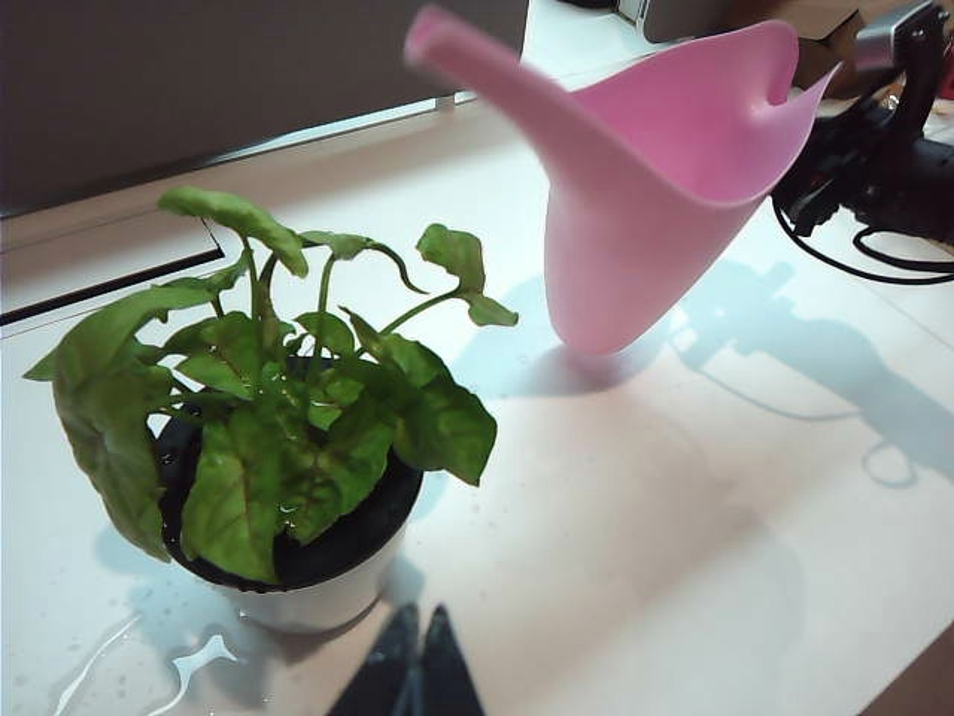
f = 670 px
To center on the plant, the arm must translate left.
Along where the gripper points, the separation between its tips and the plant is 0.146 m.
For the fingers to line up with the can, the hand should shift 0.097 m to the right.
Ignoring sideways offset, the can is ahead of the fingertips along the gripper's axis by 0.304 m.
